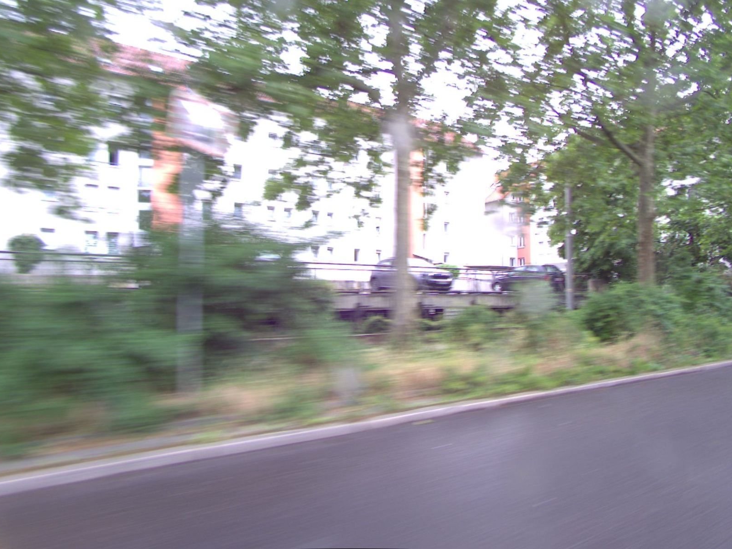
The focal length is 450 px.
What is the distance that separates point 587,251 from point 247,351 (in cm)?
2028

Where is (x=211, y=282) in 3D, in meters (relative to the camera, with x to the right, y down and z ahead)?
(-1.61, 0.09, 4.64)

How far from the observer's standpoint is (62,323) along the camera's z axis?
144 inches

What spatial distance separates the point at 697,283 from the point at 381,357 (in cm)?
834

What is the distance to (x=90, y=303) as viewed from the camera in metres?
4.12

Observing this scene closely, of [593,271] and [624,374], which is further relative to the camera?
[593,271]

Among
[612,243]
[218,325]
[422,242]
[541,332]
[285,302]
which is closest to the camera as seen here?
[218,325]

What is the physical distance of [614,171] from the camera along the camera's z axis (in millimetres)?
11170

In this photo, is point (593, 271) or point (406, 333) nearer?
point (406, 333)

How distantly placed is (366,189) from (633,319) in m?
6.44

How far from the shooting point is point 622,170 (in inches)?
441

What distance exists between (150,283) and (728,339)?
39.1ft

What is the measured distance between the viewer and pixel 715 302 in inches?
452

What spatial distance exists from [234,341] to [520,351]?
5.02m

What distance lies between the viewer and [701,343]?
32.0ft

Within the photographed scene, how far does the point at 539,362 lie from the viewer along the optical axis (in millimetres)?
6968

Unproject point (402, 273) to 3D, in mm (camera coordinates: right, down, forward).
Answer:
(573, -16, 7144)

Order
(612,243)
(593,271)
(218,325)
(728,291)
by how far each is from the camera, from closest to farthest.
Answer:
(218,325), (728,291), (612,243), (593,271)

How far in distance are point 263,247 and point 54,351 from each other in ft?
7.33

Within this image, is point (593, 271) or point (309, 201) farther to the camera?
point (593, 271)

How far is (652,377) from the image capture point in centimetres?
754

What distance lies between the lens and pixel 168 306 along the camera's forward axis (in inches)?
201

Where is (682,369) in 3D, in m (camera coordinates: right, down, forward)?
(5.70, 1.65, 8.22)
